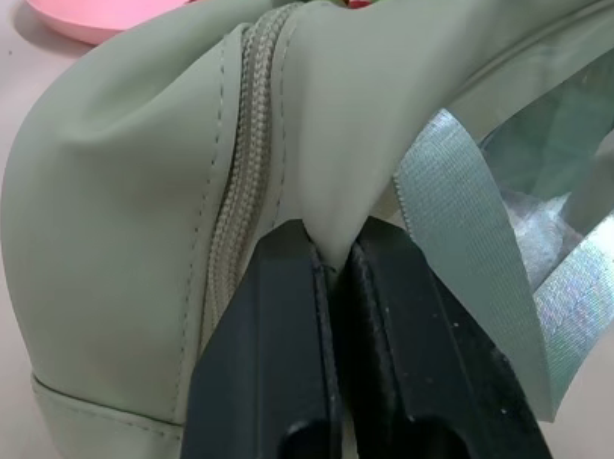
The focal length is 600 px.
Looking at this photo, is the point at (109,328) or the point at (46,64) farther from where the picture was taken? Answer: point at (46,64)
I'd like the distance from the camera to the point at (29,251). Answer in cm. Digits only. Answer: 12.0
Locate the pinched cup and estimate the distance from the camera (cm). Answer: not in view
Along the viewing direction, how far away is the zipper at (244,165) (cm)? Digits only. Answer: 10.4
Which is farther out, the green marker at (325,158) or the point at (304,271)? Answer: green marker not found
